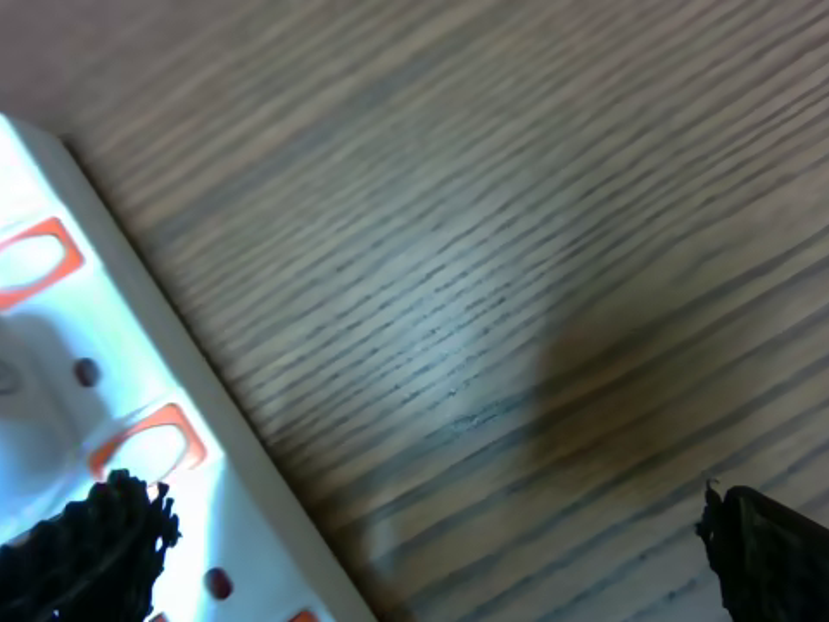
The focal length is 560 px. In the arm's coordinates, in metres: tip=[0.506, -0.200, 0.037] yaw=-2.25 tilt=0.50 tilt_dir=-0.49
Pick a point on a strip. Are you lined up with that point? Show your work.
Strip: at (4, 374)
Where the gripper would land: (465, 463)
Offset right in the image ≈ -0.085 m
Offset up in the image ≈ 0.023 m
Image right, in the arm's axes = (cos(yaw), sin(yaw)) = (cos(-2.25), sin(-2.25)) = (-0.628, -0.778)
Image up, in the arm's axes = (-sin(yaw), cos(yaw)) = (0.778, -0.628)
Move = offset right * image right + offset up * image up = -0.085 * (-0.628, -0.778) + 0.023 * (0.778, -0.628) = (0.071, 0.052) m
New position = tip + move = (0.506, -0.200) + (0.071, 0.052) = (0.577, -0.148) m
Distance to move = sqrt(0.071^2 + 0.052^2) = 0.088 m
Lined up (within 0.02 m)? 0.088 >= 0.02, so no
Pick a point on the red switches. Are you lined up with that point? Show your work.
Red switches: at (26, 261)
Where the gripper would land: (465, 463)
Offset right in the image ≈ -0.102 m
Offset up in the image ≈ 0.047 m
Image right, in the arm's axes = (cos(yaw), sin(yaw)) = (cos(-2.25), sin(-2.25)) = (-0.628, -0.778)
Image up, in the arm's axes = (-sin(yaw), cos(yaw)) = (0.778, -0.628)
Move = offset right * image right + offset up * image up = -0.102 * (-0.628, -0.778) + 0.047 * (0.778, -0.628) = (0.101, 0.050) m
New position = tip + move = (0.506, -0.200) + (0.101, 0.050) = (0.607, -0.150) m
Distance to move = sqrt(0.101^2 + 0.050^2) = 0.113 m
Lined up (within 0.02 m)? 0.113 >= 0.02, so no
